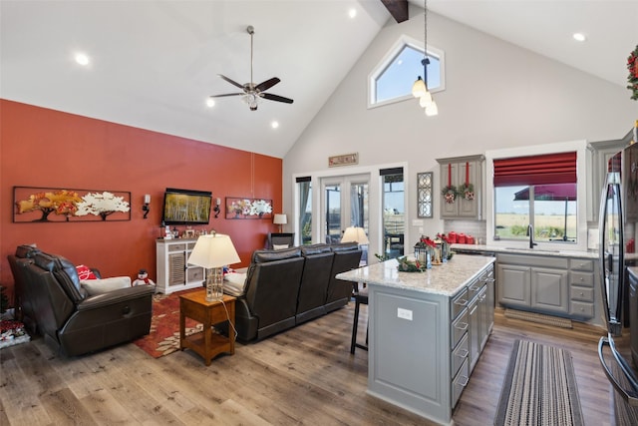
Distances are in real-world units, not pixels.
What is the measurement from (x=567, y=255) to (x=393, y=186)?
10.7ft

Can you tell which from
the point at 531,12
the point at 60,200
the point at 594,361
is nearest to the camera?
the point at 594,361

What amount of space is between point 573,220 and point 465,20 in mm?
3797

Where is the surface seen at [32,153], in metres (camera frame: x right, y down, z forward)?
(-4.25, -0.89, 4.47)

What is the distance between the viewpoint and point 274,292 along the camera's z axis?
11.4 feet

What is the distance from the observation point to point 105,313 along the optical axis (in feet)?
10.6

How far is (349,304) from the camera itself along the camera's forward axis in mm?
4984

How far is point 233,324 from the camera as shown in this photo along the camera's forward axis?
3.24 m

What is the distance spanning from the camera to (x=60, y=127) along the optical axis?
476 cm

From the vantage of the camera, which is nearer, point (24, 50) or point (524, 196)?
point (24, 50)

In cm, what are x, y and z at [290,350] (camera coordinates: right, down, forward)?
(-31, 151, 331)

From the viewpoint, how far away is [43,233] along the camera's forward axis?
4.57 metres

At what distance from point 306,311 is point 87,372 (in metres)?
2.36

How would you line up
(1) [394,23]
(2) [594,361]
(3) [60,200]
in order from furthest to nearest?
1. (1) [394,23]
2. (3) [60,200]
3. (2) [594,361]

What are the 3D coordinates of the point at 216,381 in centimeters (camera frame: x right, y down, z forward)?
(-92, 152, 271)

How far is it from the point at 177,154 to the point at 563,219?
710 centimetres

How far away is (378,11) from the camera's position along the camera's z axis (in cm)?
616

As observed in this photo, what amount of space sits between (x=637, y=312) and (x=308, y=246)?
118 inches

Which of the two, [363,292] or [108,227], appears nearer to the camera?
[363,292]

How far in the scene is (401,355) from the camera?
2344 mm

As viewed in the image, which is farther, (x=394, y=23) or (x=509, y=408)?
(x=394, y=23)

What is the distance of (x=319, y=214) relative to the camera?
7836 millimetres

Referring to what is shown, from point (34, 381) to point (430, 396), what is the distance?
3.41 m
